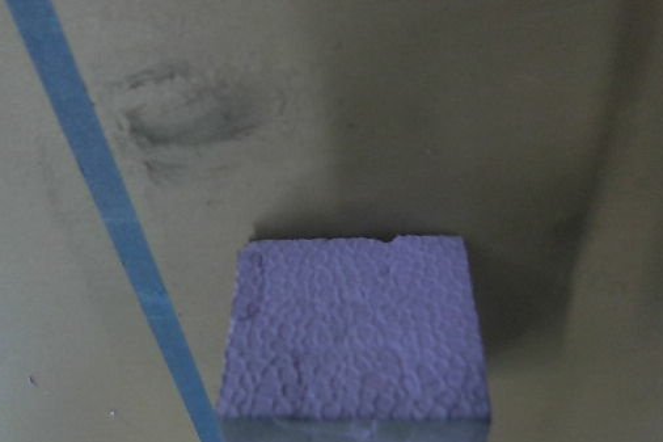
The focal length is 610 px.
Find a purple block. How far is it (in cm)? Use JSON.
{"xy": [351, 396], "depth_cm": 12.6}
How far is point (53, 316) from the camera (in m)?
0.197
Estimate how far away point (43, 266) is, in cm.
18.2
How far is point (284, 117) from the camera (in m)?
0.142
